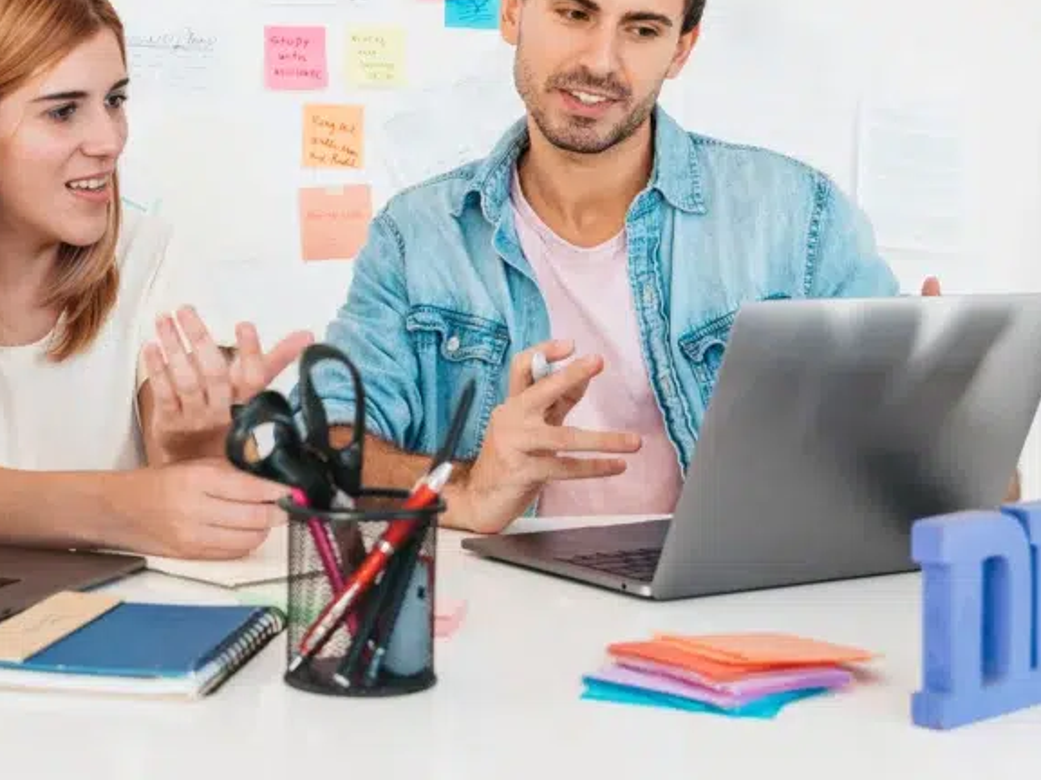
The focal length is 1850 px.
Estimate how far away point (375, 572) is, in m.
1.005
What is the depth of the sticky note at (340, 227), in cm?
277.1
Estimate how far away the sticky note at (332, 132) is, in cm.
277.1
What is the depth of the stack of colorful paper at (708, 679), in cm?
102.5
